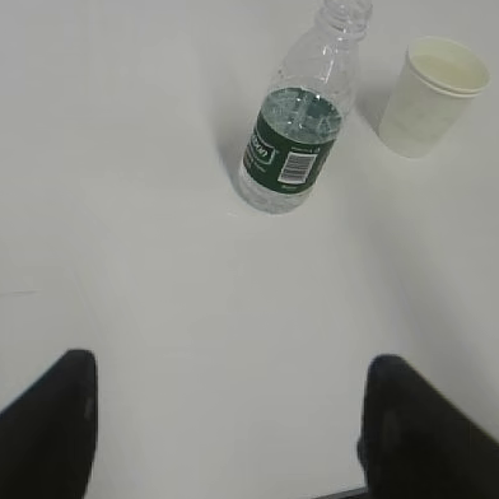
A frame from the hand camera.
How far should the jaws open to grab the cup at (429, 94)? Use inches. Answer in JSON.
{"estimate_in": 2.4}
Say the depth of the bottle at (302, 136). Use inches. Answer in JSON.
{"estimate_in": 16.8}
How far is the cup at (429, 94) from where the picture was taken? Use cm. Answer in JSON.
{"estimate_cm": 51.2}
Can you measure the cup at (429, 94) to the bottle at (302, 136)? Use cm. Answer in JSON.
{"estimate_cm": 15.0}
